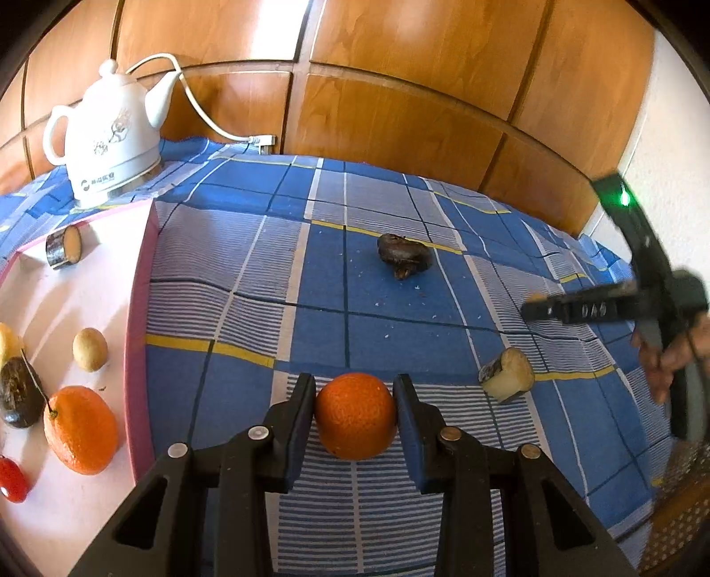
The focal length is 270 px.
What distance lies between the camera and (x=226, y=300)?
16.4 centimetres

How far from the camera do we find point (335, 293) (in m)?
0.194

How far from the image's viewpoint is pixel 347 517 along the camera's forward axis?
0.313 ft

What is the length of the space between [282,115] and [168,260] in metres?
0.337

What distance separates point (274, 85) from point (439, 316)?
0.425 m

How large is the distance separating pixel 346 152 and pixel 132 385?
1.498 feet

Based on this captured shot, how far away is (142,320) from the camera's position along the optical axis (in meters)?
0.125

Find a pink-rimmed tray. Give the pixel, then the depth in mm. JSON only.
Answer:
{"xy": [138, 311], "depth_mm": 119}

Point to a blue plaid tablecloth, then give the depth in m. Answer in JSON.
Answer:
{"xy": [400, 320], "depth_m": 0.192}

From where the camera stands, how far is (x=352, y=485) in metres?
0.108

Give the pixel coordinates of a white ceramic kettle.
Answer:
[109,138]

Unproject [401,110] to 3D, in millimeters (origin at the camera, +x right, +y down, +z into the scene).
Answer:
(82, -331, 360)

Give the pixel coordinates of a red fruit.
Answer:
(12,480)

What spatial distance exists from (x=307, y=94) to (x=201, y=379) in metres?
0.436

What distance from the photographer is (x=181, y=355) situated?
0.128m

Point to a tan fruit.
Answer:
(90, 349)

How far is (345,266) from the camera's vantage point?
217mm

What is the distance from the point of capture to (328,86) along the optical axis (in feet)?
1.068

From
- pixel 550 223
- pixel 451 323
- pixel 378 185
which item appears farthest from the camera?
pixel 550 223

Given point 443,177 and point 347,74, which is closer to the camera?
point 347,74

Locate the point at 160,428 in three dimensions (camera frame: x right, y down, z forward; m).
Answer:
(-0.093, 0.058, 0.099)

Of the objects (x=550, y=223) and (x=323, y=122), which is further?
(x=550, y=223)

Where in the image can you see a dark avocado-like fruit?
[20,393]
